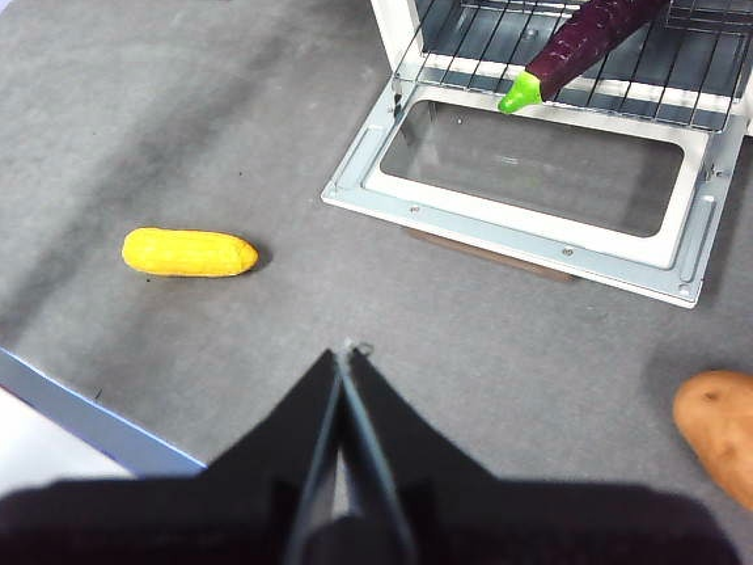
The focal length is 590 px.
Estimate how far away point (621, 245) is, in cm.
42.3
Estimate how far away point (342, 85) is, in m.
0.622
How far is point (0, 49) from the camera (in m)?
0.831
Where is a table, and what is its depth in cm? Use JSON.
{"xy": [177, 106], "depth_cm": 67.6}
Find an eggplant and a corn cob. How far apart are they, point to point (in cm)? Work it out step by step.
Eggplant: at (600, 17), depth: about 41.7 cm
Corn cob: at (189, 252), depth: about 52.2 cm
Difference in the image plane: about 35.8 cm
Depth difference = 52.2 - 41.7 = 10.5 cm
Distance = sqrt(difference in the image plane^2 + depth difference^2) = sqrt(35.8^2 + 10.5^2) = 37.3 cm
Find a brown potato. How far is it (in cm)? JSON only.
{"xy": [720, 435], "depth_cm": 33.9}
